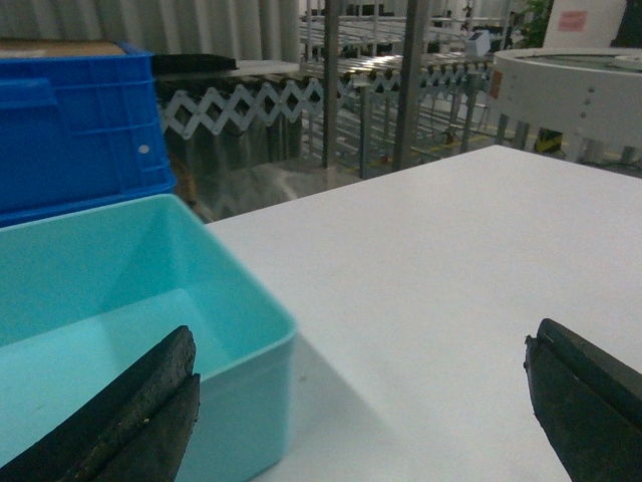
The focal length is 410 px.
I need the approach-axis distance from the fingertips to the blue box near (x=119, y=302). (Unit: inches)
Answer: 9.7 inches in the pointing direction.
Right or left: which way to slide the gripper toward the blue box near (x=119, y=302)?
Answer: Left, judging by the image.
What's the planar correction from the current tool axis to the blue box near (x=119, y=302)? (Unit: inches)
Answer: It's 8.5 inches left and 7.1 inches down.
